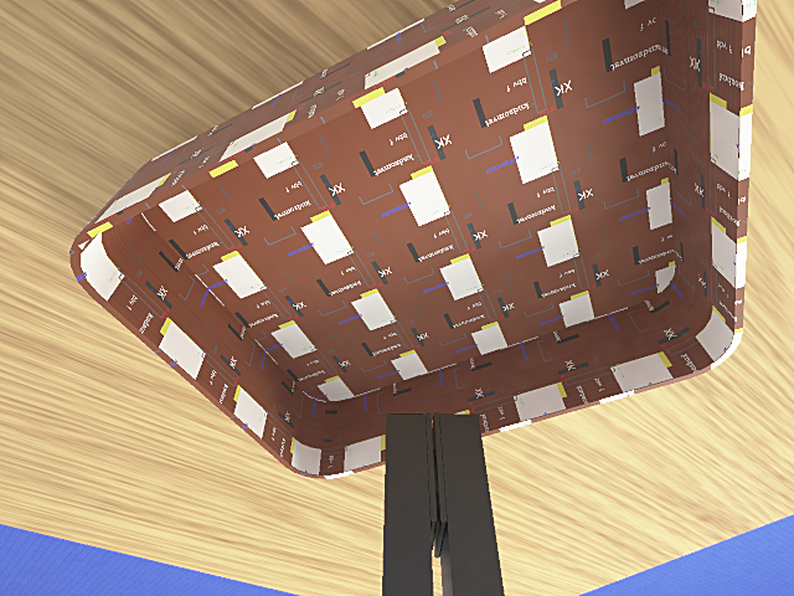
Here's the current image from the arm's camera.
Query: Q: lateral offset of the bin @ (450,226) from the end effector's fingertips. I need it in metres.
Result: My estimate is 0.016 metres to the right.
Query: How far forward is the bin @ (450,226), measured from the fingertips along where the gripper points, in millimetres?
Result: 115 millimetres forward.
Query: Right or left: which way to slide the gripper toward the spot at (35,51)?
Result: For the spot at (35,51), it's left.
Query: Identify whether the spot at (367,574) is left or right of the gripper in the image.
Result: Going by the photo, left.
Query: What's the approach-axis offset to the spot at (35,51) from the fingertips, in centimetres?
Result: Estimated 11.5 centimetres.
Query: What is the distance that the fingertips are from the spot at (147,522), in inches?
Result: Estimated at 15.0 inches.
